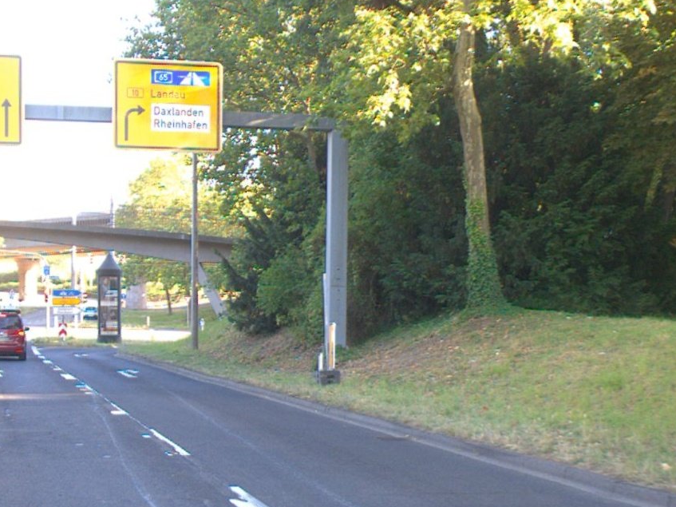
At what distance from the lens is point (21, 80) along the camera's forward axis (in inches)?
1154

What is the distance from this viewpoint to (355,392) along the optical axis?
2328 cm

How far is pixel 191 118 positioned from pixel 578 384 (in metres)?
13.9

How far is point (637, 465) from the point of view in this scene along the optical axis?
39.5 feet

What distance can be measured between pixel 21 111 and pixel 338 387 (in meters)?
10.3

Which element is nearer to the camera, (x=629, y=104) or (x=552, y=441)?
(x=552, y=441)

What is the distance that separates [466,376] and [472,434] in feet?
23.1

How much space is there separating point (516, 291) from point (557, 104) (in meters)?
4.73

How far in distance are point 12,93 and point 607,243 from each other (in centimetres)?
1418

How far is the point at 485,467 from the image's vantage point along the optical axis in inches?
540

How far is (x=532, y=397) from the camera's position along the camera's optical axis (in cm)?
1907

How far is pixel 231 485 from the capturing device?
11.8 meters

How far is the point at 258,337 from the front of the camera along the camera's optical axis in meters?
45.6

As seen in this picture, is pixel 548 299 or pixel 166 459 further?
pixel 548 299

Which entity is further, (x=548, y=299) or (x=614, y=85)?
(x=614, y=85)

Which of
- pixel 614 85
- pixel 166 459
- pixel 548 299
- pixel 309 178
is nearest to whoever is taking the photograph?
pixel 166 459

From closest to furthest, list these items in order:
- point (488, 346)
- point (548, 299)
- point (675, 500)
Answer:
1. point (675, 500)
2. point (488, 346)
3. point (548, 299)

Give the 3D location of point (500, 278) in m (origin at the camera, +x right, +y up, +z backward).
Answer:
(3.66, -0.53, -29.15)

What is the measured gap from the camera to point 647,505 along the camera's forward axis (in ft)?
35.8

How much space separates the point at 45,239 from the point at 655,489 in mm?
62695

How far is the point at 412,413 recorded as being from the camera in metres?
18.8

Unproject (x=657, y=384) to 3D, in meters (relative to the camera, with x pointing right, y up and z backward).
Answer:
(4.38, -1.72, -17.61)

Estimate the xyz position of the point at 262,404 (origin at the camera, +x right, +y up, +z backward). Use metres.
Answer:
(-1.39, -2.66, -23.75)
